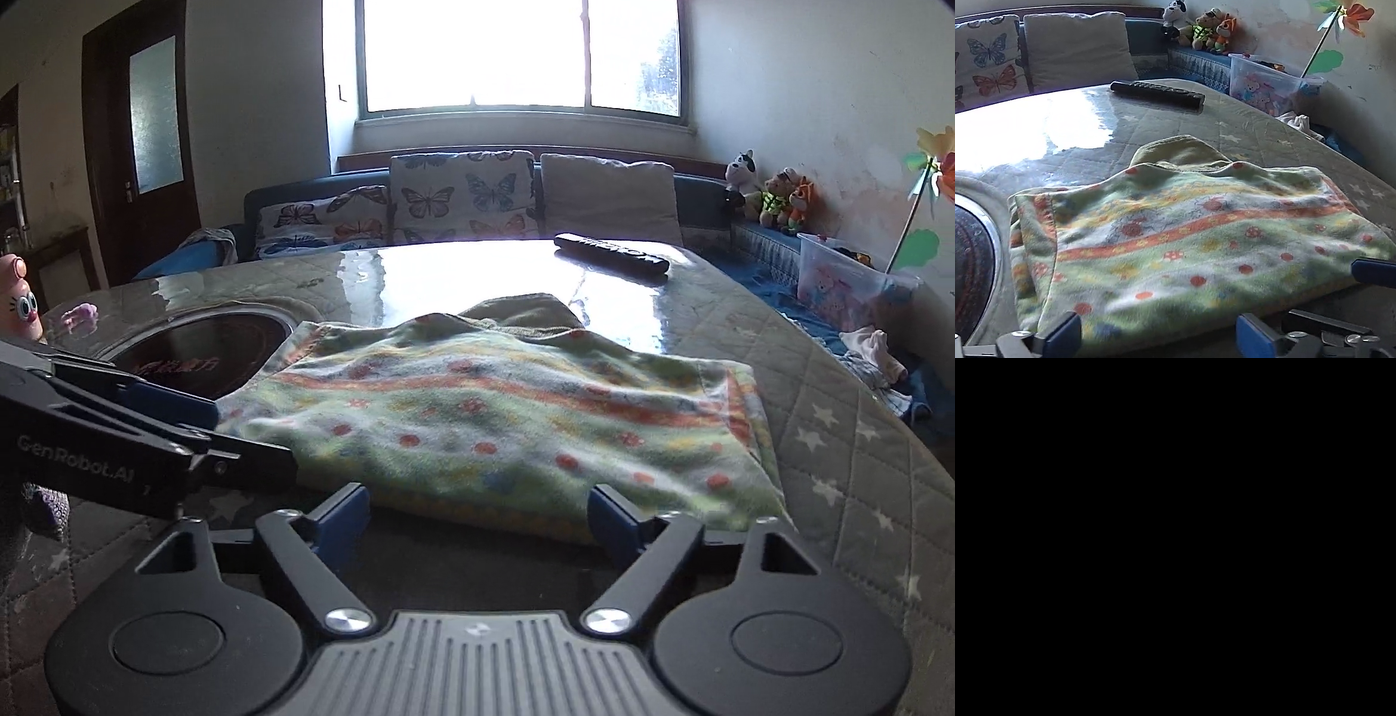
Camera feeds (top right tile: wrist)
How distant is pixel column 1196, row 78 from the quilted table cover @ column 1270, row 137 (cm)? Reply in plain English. It comes to 155.6 cm.
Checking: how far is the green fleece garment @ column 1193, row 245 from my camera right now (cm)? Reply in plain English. Close to 22.2 cm.
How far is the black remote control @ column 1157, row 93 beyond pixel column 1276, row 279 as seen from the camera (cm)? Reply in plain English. Around 36.6 cm deeper.
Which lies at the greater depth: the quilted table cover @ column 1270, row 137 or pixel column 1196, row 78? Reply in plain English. That's pixel column 1196, row 78.
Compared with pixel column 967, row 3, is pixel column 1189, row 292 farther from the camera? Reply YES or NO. NO
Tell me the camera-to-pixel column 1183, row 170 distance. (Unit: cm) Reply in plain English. Depth: 31.0 cm.
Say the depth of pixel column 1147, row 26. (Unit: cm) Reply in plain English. The depth is 199.2 cm.
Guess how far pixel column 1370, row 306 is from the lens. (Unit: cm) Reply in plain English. It's roughly 22.2 cm from the lens.
